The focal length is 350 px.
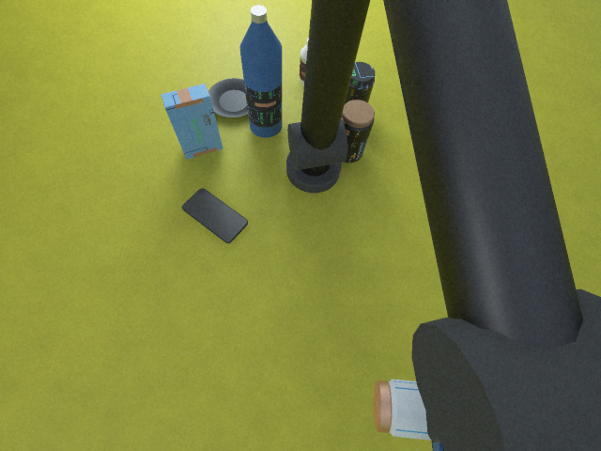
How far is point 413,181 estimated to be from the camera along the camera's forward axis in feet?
2.872

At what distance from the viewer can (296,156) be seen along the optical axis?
2.445 feet

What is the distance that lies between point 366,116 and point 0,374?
2.906 feet

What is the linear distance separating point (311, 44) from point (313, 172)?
1.073ft

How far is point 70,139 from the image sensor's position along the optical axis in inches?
34.77

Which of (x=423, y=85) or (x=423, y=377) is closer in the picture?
(x=423, y=85)

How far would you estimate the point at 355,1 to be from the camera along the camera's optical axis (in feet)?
1.443

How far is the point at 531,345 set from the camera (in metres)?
0.203

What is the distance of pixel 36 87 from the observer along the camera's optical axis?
37.45 inches

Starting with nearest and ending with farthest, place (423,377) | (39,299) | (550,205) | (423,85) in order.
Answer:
(550,205)
(423,85)
(423,377)
(39,299)

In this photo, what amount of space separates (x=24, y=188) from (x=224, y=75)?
22.90 inches

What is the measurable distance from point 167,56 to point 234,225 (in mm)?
601

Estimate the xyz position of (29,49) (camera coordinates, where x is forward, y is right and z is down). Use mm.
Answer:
(1013, -789, -513)

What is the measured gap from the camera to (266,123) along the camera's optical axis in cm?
86.5

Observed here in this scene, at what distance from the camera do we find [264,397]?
25.68 inches

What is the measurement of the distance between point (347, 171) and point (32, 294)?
745mm

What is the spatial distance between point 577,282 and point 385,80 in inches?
27.97

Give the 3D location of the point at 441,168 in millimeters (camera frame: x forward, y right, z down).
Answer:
(230, 93, -38)

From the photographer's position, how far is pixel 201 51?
1.042 metres

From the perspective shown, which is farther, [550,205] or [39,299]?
[39,299]

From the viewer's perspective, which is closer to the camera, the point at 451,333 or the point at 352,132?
the point at 451,333

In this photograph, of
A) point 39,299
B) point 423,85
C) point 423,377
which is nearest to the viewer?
point 423,85

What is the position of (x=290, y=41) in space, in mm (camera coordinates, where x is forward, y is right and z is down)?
(1077, -31, -569)
